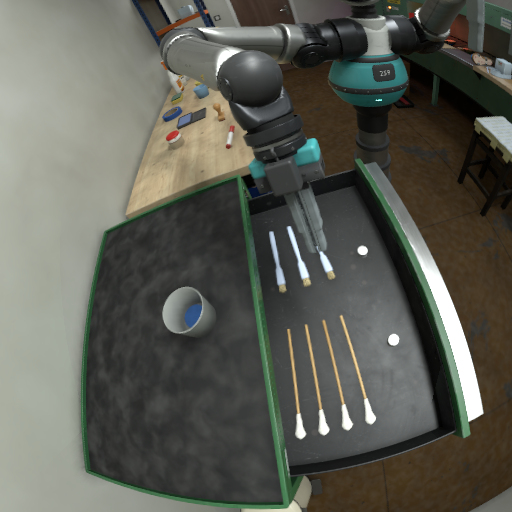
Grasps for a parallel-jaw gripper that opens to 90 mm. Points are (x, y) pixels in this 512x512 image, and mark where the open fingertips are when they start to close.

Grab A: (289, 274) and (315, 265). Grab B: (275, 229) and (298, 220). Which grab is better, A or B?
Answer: A

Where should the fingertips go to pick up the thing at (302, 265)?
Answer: [[285, 253], [307, 247]]

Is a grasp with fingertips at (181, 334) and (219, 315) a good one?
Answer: No

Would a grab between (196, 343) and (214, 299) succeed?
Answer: Yes

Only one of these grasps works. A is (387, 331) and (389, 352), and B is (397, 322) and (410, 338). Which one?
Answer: A

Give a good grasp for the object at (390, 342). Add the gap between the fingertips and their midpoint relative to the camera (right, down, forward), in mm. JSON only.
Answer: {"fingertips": [[385, 332], [398, 349]], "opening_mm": 44, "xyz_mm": [257, 161, 406]}

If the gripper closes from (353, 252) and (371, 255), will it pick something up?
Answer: Yes

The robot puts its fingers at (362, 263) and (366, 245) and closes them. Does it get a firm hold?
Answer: Yes

